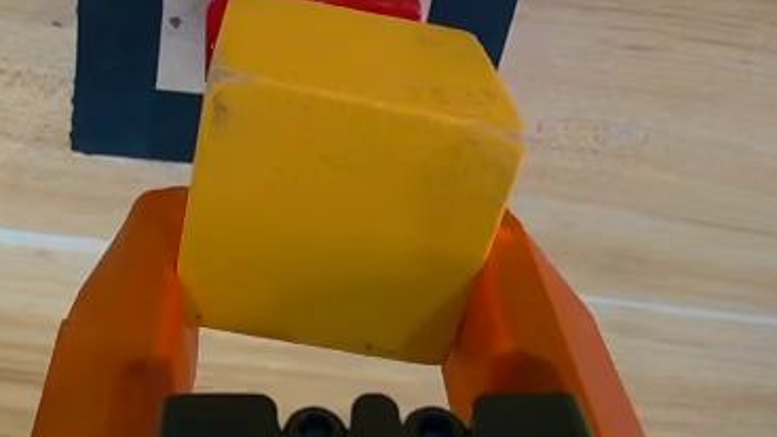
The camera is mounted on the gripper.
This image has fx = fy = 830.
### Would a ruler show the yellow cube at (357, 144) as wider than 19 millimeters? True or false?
True

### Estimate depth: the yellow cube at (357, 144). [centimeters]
10.9

